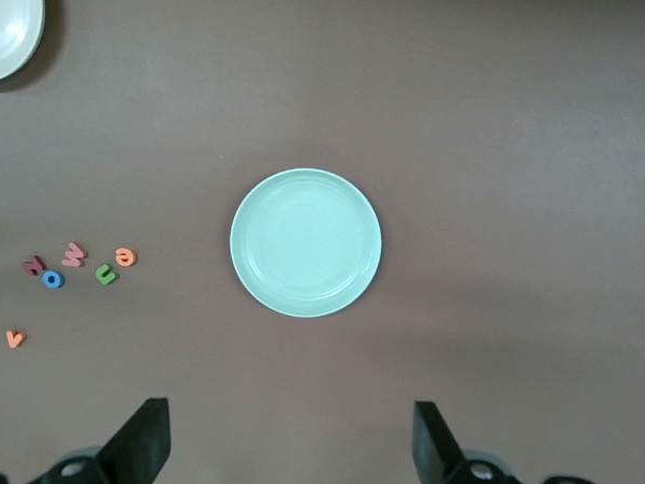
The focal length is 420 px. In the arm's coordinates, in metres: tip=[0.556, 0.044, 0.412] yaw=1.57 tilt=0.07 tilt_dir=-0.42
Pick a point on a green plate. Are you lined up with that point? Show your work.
Green plate: pixel (307, 244)
Going straight down, the gripper lands at: (320, 248)
Offset right in the image ≈ -0.017 m
Offset up in the image ≈ 0.006 m
Image right, in the arm's axes = (cos(yaw), sin(yaw)) = (cos(1.57), sin(1.57)) = (0.001, 1.000)
Image up, in the arm's axes = (-sin(yaw), cos(yaw)) = (-1.000, 0.001)
Move = offset right × image right + offset up × image up = -0.017 × (0.001, 1.000) + 0.006 × (-1.000, 0.001) = (-0.006, -0.017) m
New position = tip + move = (0.556, 0.044) + (-0.006, -0.017) = (0.550, 0.027) m
Distance to move = √((-0.006)² + (-0.017)²) = 0.018 m
Lined up (within 0.02 m)? 0.018 < 0.02, so yes
